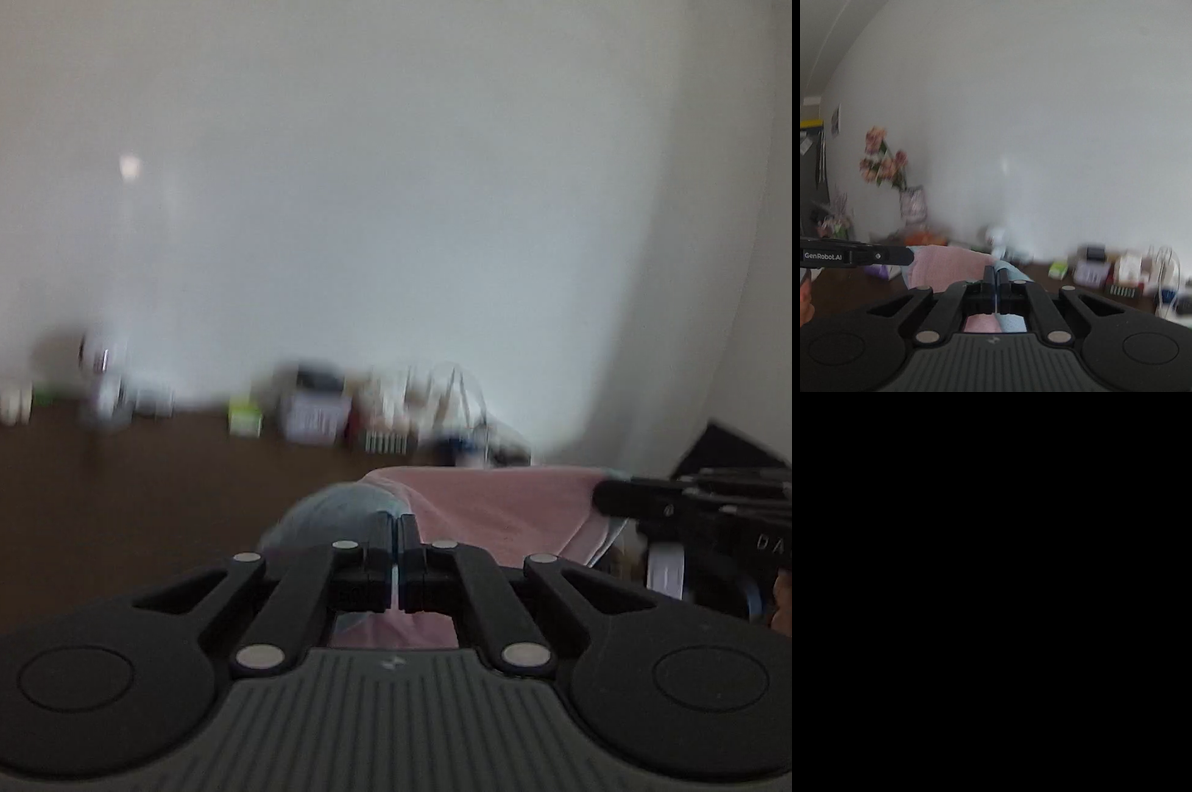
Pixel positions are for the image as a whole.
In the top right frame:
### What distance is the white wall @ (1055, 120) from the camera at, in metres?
0.628 m

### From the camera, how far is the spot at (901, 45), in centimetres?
102.6 cm

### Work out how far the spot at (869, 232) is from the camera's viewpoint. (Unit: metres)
1.628 m

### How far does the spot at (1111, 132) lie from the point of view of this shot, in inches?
21.1 in

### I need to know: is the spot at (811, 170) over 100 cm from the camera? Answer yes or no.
Yes

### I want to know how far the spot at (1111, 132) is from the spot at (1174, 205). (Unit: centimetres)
26.0 cm

